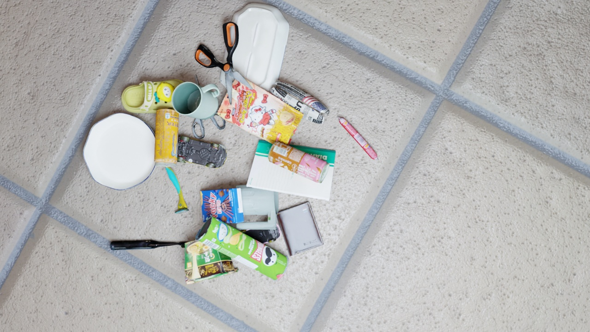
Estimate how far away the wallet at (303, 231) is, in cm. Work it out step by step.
Edge pixels: (291, 206), (306, 250)
Physical size: about 12.2 cm
Size in the image = sqrt((306 - 291)^2 + (250 - 206)^2) = 46 px
Focal length: about 420 px
Depth = focal length * physical size / size in the image = 420 * 12.2 / 46 = 111.4 cm
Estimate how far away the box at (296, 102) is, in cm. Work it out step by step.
Edge pixels: (274, 83), (324, 119)
Physical size: about 15.9 cm
Size in the image = sqrt((324 - 274)^2 + (119 - 83)^2) = 62 px
Depth = focal length * physical size / size in the image = 420 * 15.9 / 62 = 107.7 cm
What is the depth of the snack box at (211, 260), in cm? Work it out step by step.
Edge pixels: (184, 269), (237, 269)
Physical size: about 13.8 cm
Size in the image = 237 - 184 = 53 px
Depth = focal length * physical size / size in the image = 420 * 13.8 / 53 = 109.4 cm
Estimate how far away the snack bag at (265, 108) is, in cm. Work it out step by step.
Edge pixels: (224, 96), (294, 132)
Physical size: about 20.6 cm
Size in the image = sqrt((294 - 224)^2 + (132 - 96)^2) = 79 px
Depth = focal length * physical size / size in the image = 420 * 20.6 / 79 = 109.5 cm
